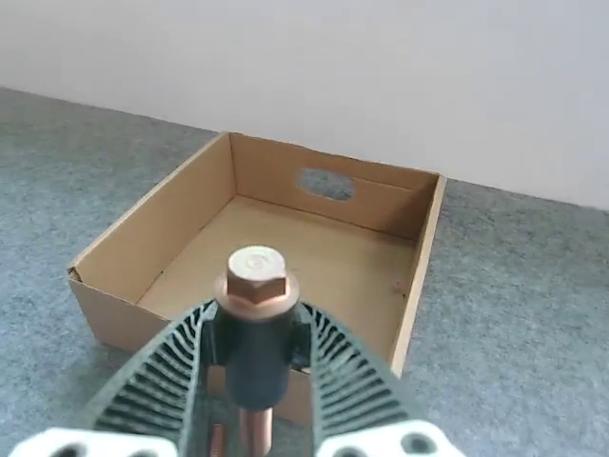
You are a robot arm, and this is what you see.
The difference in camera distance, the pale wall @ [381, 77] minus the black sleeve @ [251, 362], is 11.5 in.
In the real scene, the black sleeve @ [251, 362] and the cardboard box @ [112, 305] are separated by 6.3 in, point to point.
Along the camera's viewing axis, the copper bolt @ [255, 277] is 3.9 in out.
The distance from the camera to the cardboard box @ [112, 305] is 9.5 in.
